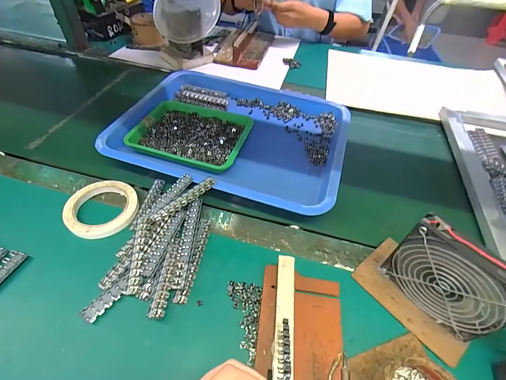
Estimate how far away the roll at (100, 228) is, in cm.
42.9
